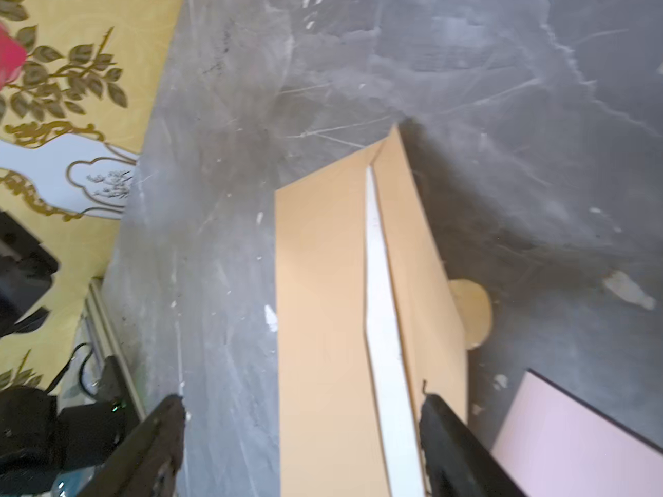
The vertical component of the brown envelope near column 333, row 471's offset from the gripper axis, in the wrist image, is 5.2 in down.
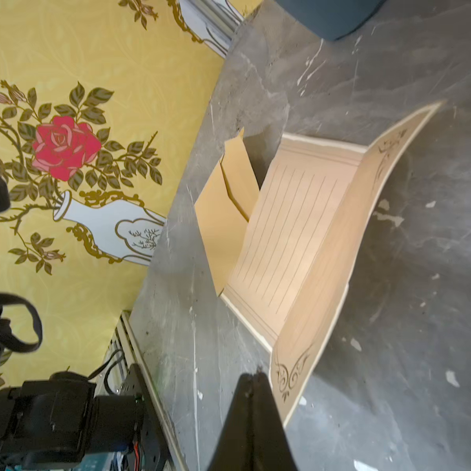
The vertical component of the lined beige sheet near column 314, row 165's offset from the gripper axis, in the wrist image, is 1.2 in up.
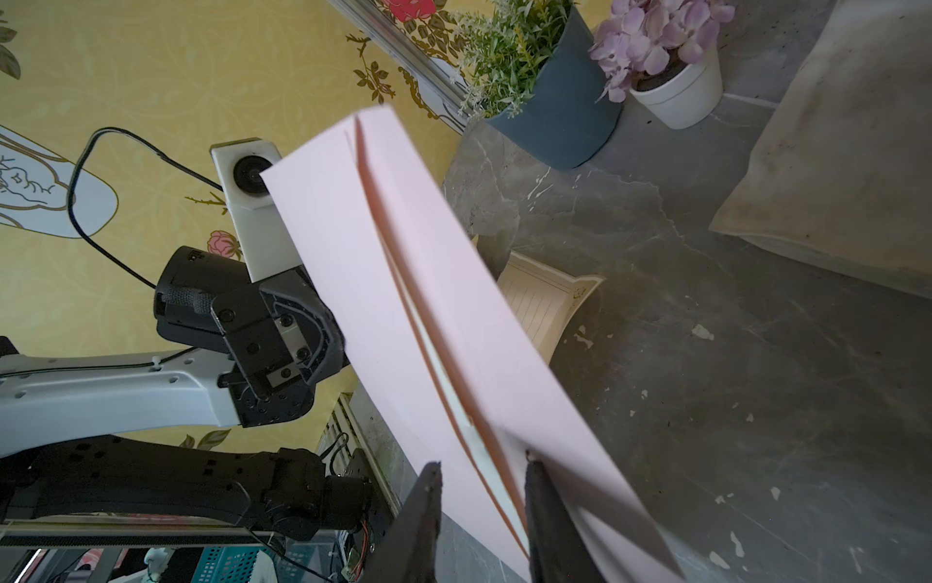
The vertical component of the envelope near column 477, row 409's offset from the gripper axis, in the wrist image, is 0.5 in up.
